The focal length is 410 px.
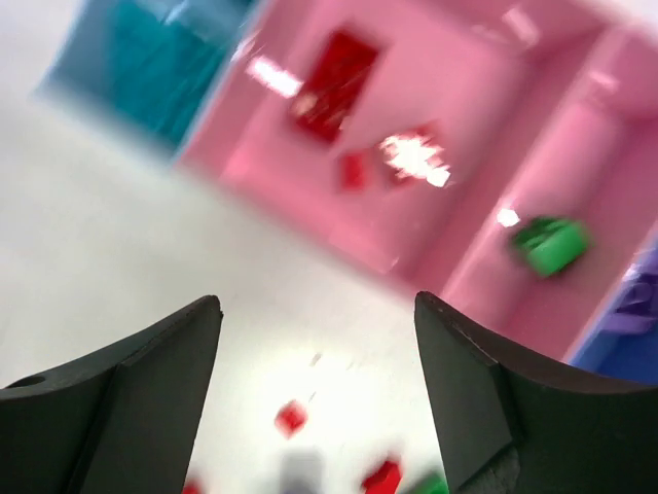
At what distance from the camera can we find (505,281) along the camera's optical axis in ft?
0.89

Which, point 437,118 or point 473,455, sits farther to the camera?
point 437,118

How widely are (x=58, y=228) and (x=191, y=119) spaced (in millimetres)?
127

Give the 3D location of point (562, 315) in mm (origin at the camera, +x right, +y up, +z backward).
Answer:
(132, -37, -230)

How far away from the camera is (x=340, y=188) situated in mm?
265

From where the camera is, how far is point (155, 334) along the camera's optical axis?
10.3 cm

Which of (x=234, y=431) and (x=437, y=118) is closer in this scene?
(x=437, y=118)

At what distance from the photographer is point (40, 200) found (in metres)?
0.27

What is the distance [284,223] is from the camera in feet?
0.89

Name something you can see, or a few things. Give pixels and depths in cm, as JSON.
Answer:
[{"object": "wide pink bin", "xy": [298, 196], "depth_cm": 26.6}, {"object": "green brick", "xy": [552, 245], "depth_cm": 23.8}]

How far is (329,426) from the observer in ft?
0.95

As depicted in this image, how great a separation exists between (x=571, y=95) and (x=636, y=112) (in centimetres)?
8.7

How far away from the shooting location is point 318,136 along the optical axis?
23.9 centimetres

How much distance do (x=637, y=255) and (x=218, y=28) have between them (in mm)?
270

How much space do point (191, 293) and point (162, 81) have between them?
0.443ft

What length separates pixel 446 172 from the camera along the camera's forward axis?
0.26 metres

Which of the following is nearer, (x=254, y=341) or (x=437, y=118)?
(x=437, y=118)

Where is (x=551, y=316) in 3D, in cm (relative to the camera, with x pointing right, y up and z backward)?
(13.0, -3.9, -23.8)
